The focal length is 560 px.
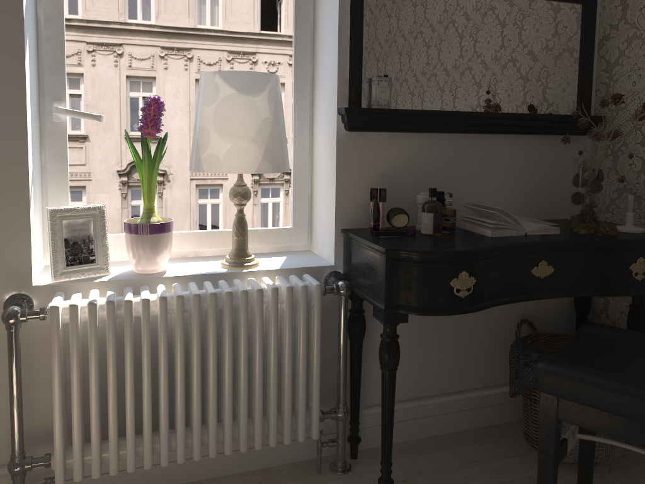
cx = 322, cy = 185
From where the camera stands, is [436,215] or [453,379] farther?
[453,379]

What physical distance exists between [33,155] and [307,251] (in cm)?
102

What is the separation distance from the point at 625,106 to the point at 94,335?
202cm

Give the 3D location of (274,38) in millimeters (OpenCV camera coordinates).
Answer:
(-179, -547, 2066)

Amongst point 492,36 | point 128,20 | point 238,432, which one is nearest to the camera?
point 238,432

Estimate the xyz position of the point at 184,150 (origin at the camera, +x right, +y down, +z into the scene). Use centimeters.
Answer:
(-49, -13, 199)

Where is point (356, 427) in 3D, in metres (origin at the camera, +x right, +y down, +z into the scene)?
(0.12, 0.85, 1.97)

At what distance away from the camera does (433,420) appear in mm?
2133

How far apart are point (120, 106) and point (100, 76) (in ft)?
0.38

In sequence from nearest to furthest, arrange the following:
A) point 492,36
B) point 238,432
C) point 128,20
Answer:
point 238,432 < point 128,20 < point 492,36

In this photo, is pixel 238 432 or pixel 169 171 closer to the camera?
pixel 238 432

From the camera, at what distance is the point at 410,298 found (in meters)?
1.63

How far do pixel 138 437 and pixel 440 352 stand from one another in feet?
3.65

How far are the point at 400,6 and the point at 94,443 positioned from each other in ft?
5.51

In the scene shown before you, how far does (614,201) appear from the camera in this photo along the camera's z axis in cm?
219

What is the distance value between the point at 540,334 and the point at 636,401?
3.32ft

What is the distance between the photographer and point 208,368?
1.71m

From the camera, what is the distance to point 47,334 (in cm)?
166

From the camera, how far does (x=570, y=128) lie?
219 cm

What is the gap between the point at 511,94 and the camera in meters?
2.13

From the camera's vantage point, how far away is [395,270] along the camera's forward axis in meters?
1.64

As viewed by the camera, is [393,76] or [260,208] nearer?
[393,76]

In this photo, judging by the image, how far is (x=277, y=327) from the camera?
173 centimetres
